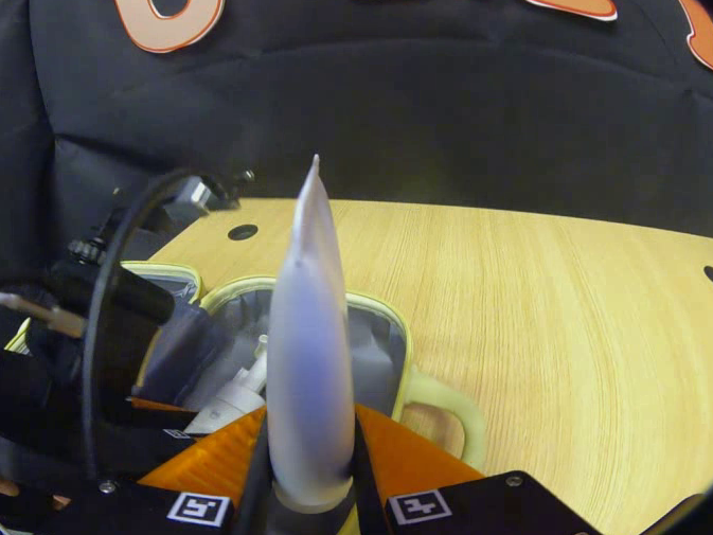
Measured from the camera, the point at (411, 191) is 55.5 cm away.
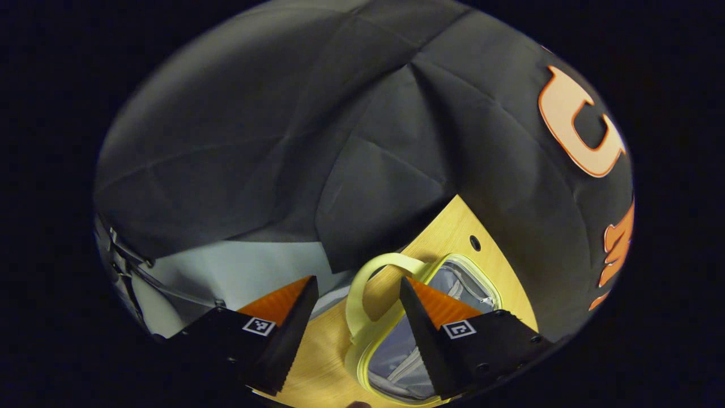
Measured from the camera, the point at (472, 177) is 46.4 cm away.
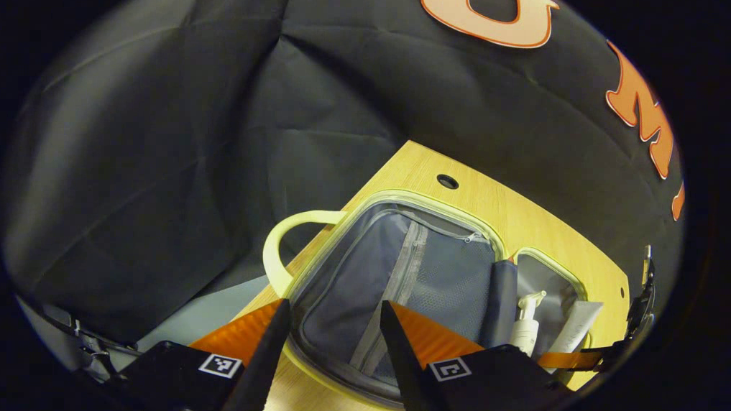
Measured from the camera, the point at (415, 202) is 33.3 cm away.
